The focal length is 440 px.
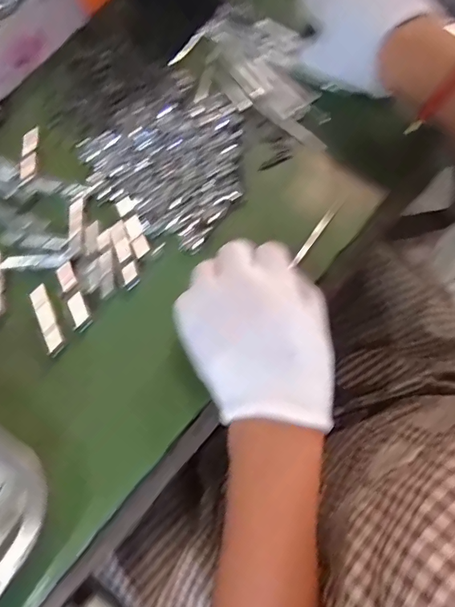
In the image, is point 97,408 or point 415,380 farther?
point 415,380

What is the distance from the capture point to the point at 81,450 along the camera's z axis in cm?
32.5

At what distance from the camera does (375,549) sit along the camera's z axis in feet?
0.71

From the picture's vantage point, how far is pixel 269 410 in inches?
9.76

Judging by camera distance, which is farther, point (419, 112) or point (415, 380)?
point (415, 380)

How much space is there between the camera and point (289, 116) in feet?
1.21

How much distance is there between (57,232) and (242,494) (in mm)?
234

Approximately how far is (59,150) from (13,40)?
0.09 meters

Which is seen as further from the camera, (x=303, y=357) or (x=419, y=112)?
(x=419, y=112)

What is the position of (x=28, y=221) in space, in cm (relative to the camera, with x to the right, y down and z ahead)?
(-15.7, -6.5, 34.4)

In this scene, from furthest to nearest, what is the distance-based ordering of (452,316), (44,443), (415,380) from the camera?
(452,316), (415,380), (44,443)

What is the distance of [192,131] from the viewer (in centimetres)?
36.6

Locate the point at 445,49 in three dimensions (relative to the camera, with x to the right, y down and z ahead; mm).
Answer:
(145, -169, 290)

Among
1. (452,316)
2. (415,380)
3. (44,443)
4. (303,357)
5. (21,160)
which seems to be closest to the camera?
(303,357)

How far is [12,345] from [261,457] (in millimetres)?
202

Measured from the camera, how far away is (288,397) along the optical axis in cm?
25.1

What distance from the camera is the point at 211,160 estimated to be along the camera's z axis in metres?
0.35

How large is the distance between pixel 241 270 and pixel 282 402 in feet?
0.27

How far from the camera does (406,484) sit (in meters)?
0.23

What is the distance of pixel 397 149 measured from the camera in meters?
0.38

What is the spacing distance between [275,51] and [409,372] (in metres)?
0.33

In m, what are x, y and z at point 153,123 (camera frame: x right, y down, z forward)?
(-0.062, -0.150, 0.363)

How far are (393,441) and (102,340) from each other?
22.8 cm
